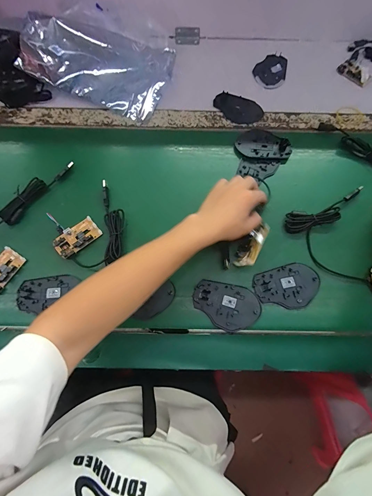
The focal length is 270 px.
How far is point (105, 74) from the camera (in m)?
0.527
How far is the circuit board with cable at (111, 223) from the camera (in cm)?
46.5
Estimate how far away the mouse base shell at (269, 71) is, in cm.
62.0
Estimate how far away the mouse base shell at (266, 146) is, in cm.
53.5
